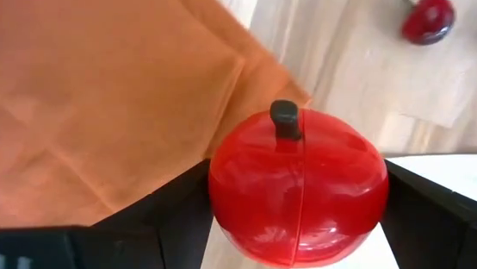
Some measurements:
| estimated width of the round glossy red toy fruit at pixel <300, 183> | 52 millimetres |
| est. distance the orange cloth at pixel <118, 73> to the round glossy red toy fruit at pixel <300, 183> | 119 millimetres |
